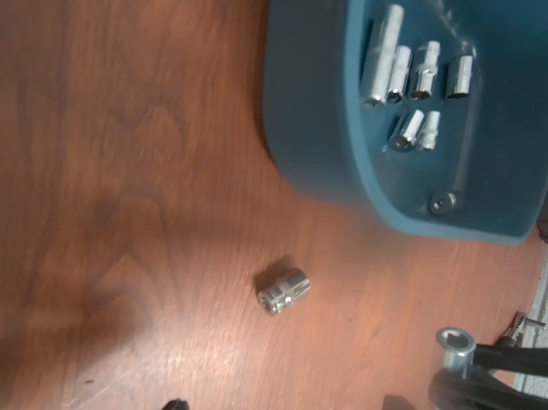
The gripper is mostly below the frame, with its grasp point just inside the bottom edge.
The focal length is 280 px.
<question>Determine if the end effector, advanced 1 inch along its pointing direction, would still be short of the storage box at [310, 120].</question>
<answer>yes</answer>
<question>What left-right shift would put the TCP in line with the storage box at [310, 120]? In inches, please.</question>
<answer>0.3 right</answer>
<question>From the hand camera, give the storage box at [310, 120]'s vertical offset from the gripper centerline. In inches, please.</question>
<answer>3.2 up</answer>
